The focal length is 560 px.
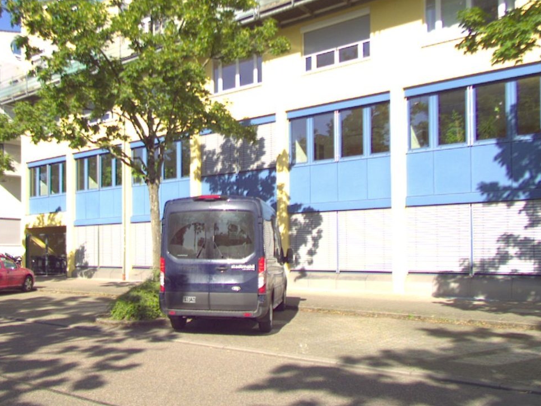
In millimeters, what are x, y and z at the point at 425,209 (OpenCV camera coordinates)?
(4441, 210, 17443)

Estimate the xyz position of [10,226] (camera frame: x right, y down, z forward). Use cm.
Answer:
(-2055, 176, 4164)

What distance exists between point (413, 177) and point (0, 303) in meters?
13.1

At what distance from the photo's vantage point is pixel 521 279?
16.1m

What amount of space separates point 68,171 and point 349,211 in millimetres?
14623

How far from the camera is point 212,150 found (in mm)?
21811

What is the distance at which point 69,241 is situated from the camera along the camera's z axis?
26.0 m

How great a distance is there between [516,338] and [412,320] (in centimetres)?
240

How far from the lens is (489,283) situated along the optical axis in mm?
16385

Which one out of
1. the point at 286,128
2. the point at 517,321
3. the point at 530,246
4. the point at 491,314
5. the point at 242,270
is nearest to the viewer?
the point at 242,270

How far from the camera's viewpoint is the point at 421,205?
17.5 metres

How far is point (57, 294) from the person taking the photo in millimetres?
19062

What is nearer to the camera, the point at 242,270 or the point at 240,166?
the point at 242,270

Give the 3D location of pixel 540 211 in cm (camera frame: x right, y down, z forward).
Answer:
(689, 26, 1591)

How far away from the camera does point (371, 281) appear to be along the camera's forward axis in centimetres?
1797

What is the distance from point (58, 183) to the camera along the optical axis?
27.0m

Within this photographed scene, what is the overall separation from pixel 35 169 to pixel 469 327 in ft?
77.5

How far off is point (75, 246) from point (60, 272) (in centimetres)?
411

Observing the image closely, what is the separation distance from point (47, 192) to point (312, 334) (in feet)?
76.5

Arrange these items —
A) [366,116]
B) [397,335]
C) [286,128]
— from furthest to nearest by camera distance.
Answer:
[286,128] → [366,116] → [397,335]

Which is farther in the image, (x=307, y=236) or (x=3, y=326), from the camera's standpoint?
(x=307, y=236)

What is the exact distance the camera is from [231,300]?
9497 mm

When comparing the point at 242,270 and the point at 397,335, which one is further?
the point at 397,335
